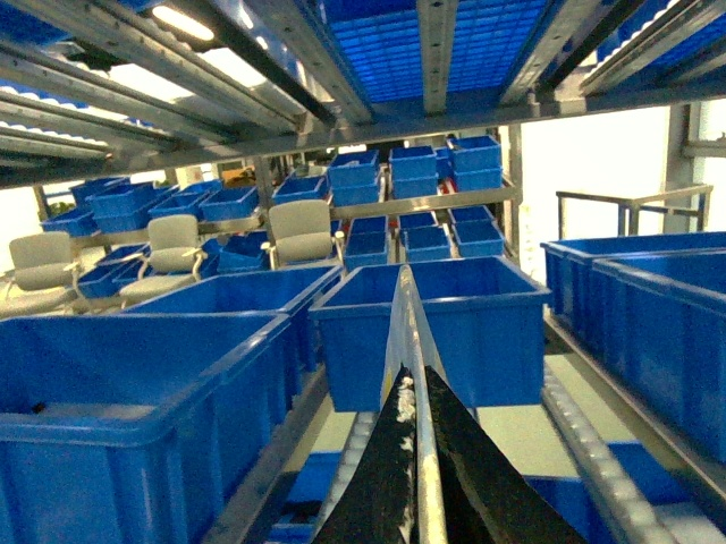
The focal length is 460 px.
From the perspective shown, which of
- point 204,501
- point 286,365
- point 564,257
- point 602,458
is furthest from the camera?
point 564,257

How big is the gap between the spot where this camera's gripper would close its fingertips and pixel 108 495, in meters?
0.37

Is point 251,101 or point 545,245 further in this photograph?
point 545,245

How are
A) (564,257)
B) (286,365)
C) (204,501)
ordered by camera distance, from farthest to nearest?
(564,257)
(286,365)
(204,501)

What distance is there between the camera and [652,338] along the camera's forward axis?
0.55 metres

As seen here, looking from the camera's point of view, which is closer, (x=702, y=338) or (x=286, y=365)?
(x=702, y=338)

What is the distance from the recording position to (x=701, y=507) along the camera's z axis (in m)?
0.43

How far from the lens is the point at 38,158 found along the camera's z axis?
1006 mm

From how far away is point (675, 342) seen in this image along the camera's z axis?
0.49 metres

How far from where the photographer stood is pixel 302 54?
0.54 metres

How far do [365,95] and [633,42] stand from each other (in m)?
0.42

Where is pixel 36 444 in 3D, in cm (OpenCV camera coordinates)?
(-26.3, 12.9, 34.9)

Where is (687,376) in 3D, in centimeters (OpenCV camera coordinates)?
(33.1, 10.2, 47.5)

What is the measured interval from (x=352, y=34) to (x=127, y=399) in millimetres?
644

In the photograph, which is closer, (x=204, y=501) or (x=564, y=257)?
(x=204, y=501)

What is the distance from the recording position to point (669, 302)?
0.49 m

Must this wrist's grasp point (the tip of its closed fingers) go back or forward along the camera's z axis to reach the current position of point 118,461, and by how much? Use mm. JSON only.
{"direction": "forward", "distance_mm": 252}

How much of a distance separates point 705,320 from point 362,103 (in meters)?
0.61

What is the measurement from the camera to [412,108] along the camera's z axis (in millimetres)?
924

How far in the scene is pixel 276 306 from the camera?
43.27 inches

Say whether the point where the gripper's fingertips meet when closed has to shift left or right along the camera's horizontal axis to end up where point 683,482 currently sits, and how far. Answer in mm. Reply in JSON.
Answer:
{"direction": "right", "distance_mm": 308}

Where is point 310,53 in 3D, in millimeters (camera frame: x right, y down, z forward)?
(-76, -270, 537)

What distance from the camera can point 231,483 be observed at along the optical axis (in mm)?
488

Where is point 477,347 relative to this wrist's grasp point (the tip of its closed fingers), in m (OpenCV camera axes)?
(0.141, 0.076, 0.567)

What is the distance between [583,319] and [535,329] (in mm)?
205

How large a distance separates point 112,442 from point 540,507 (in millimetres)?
356

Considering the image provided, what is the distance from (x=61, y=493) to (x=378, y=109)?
819 mm
